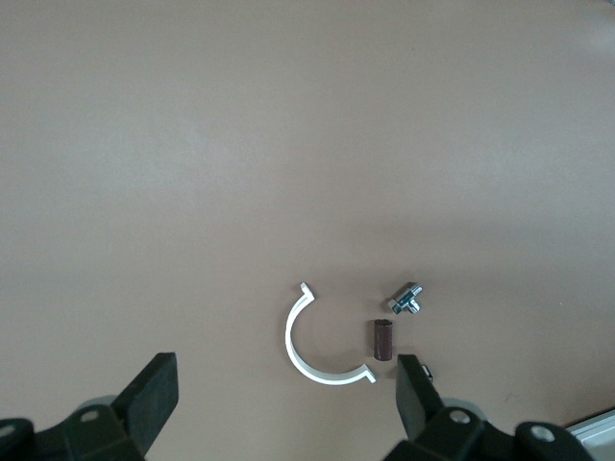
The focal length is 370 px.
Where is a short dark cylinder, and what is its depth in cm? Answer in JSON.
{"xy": [382, 327], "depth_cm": 59.4}
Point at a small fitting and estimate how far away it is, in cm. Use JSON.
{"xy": [405, 302], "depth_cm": 59.5}
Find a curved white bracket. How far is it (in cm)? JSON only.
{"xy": [325, 378], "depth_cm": 60.6}
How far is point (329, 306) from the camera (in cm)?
61.2
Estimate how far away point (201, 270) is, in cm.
59.8
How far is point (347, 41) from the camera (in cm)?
56.3
